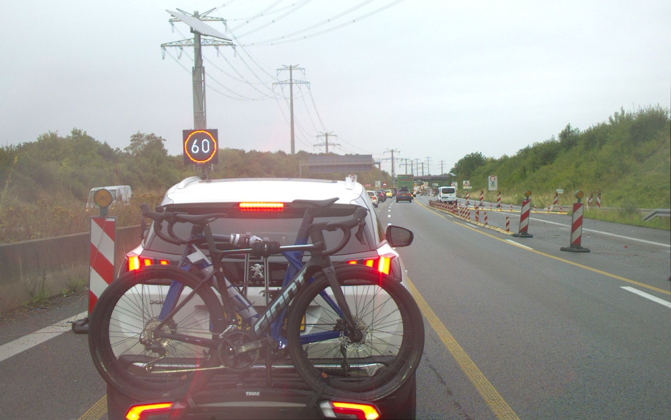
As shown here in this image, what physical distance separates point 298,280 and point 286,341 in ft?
1.14

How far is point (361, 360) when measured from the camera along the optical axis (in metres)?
6.29

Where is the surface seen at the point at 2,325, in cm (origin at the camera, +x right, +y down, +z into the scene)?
(-359, 129, 1297)

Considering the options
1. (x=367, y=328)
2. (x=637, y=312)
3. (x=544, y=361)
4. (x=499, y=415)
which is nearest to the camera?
(x=367, y=328)

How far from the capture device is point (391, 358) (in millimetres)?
6538

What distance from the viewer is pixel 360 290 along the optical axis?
6145 millimetres

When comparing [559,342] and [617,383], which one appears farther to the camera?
[559,342]

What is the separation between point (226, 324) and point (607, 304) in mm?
10350

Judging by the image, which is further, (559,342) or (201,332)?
(559,342)

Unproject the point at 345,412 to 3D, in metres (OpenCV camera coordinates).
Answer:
(0.06, 0.99, 5.81)

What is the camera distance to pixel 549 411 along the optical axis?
8.26m

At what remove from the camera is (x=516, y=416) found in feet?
26.3

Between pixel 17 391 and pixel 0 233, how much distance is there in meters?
7.38

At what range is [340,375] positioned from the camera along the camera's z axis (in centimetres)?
644

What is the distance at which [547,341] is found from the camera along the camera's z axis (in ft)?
39.7

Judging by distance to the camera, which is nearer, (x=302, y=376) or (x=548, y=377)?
(x=302, y=376)

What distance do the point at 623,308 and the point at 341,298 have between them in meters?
10.1

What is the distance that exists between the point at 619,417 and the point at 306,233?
3114mm

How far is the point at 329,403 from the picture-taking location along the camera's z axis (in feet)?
19.0

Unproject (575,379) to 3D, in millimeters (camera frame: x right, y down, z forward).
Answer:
(1947, 1388, 9623)

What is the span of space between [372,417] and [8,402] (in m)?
3.67

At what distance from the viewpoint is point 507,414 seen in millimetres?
8199

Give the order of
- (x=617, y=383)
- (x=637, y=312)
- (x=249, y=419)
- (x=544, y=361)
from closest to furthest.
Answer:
1. (x=249, y=419)
2. (x=617, y=383)
3. (x=544, y=361)
4. (x=637, y=312)
